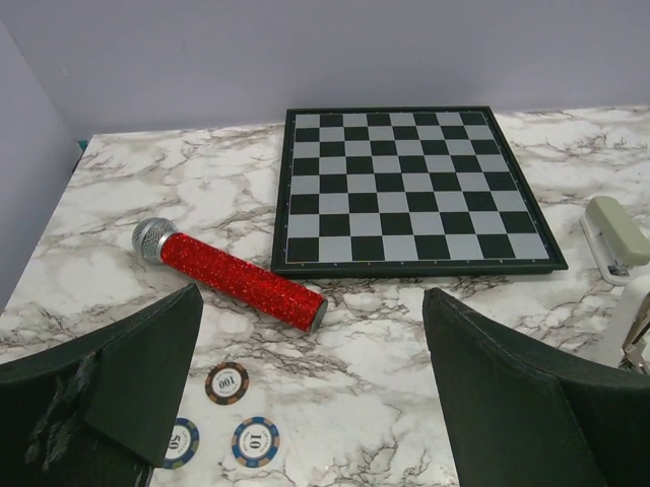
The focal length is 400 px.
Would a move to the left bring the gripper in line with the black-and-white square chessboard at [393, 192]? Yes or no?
No
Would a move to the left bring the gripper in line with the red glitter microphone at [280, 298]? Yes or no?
Yes
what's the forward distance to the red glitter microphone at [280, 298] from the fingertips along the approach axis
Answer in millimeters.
128 mm
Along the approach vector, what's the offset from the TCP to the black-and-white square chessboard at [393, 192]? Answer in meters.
0.290 m
